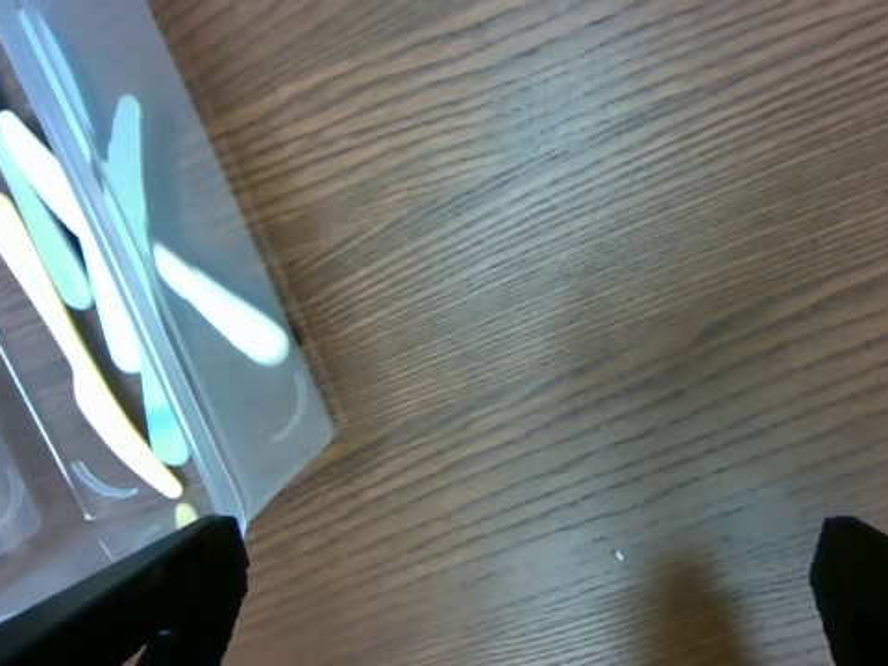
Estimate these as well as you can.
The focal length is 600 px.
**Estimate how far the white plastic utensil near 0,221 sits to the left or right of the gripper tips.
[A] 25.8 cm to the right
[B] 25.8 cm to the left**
[B]

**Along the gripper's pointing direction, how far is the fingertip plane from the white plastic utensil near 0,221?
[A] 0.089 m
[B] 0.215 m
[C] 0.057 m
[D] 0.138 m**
[B]

